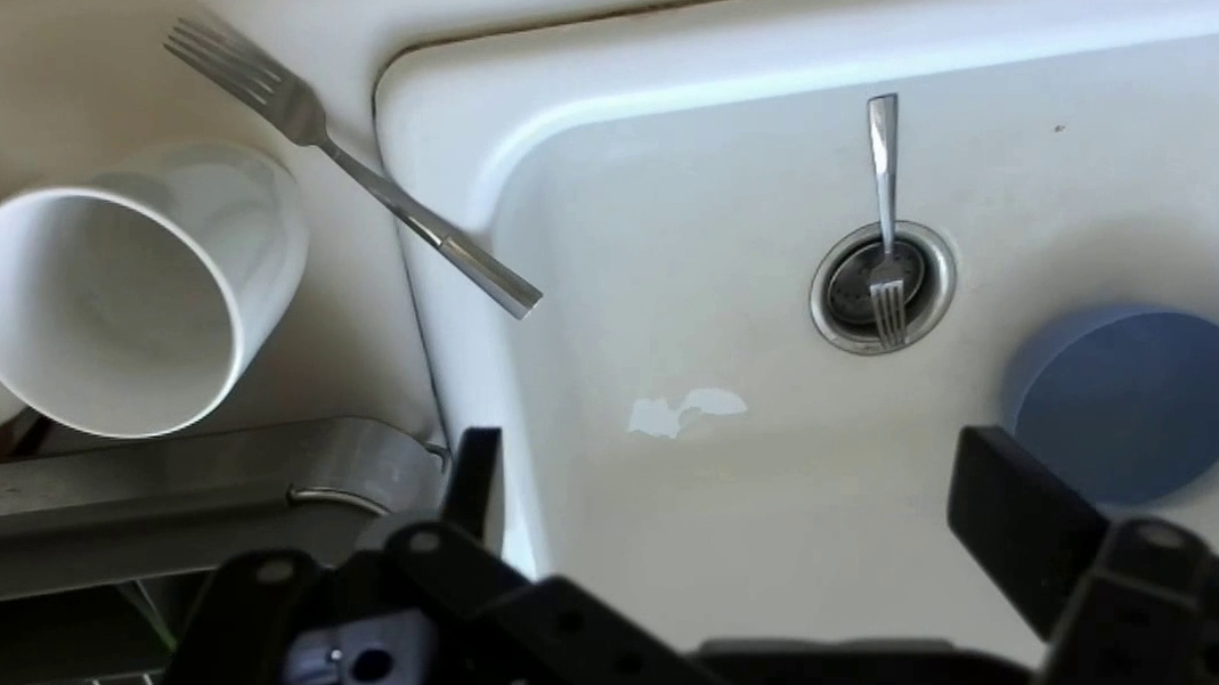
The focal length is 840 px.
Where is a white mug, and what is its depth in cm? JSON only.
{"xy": [133, 268], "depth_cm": 38.3}
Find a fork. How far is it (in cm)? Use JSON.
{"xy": [209, 46], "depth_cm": 38.7}
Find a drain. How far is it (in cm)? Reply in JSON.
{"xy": [843, 276], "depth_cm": 66.3}
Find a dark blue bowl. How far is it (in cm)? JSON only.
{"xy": [1127, 382], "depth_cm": 64.8}
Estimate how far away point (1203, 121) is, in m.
0.592
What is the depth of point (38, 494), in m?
0.384
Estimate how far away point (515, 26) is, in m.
0.389
